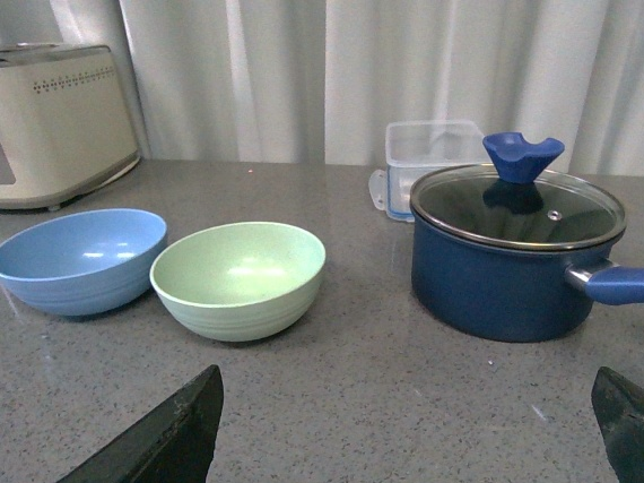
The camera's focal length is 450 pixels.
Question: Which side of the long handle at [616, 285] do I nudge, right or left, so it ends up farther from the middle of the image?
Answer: Left

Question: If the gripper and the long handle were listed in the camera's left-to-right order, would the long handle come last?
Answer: Yes

